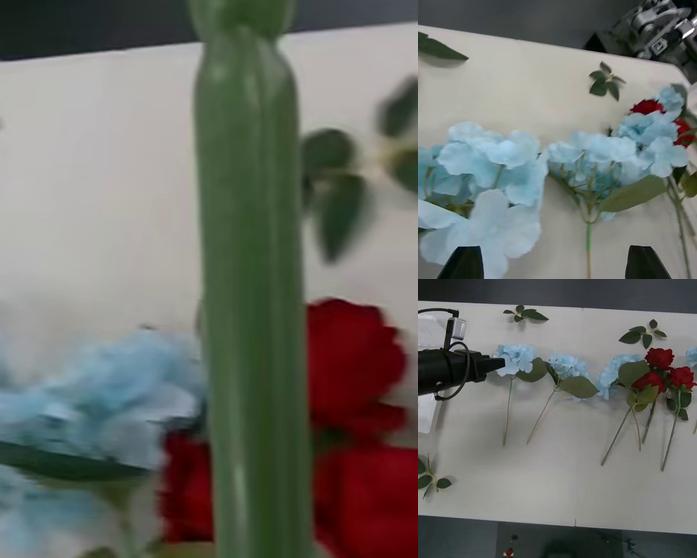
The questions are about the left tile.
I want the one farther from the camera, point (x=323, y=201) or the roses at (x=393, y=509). point (x=323, y=201)
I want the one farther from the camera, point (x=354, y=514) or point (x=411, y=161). point (x=411, y=161)
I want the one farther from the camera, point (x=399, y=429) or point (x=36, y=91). point (x=36, y=91)
